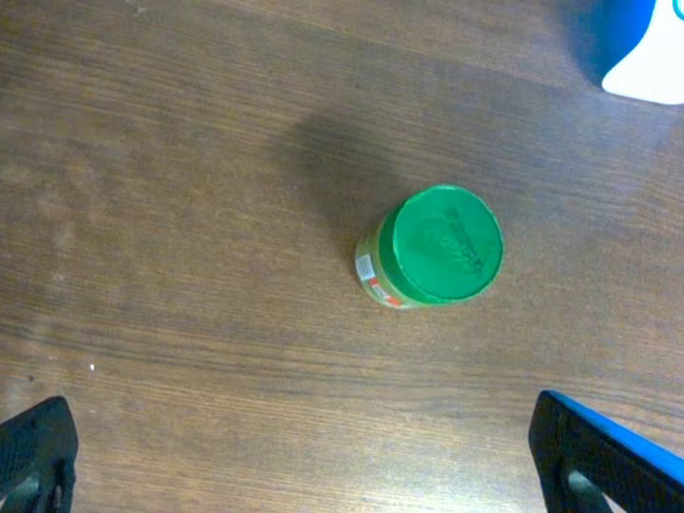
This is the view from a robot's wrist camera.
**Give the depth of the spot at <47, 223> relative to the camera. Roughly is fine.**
0.29 m

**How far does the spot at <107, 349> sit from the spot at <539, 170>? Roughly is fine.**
0.35 m

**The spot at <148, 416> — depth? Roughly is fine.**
0.29 m

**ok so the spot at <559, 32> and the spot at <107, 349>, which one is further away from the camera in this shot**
the spot at <559, 32>

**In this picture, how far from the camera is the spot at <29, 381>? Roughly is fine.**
0.28 m

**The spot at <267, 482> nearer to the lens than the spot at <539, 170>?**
yes

